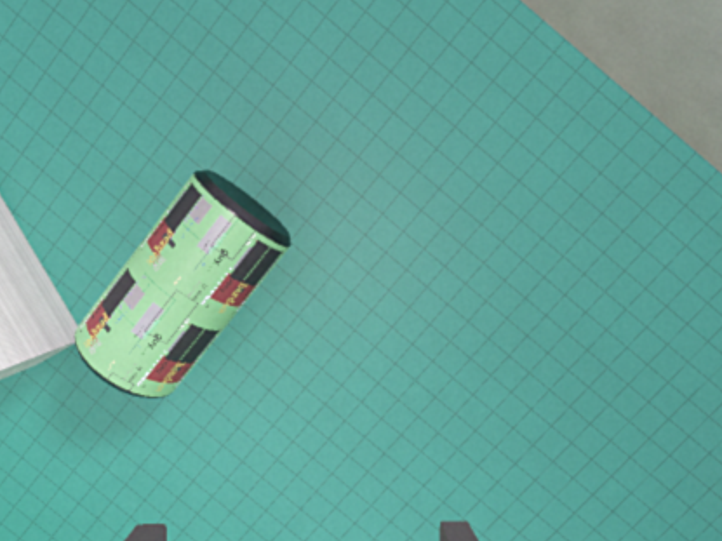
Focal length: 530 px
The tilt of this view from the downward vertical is 6°.
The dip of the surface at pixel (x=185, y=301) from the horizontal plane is 22°.
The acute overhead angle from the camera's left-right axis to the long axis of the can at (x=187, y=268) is 50°.
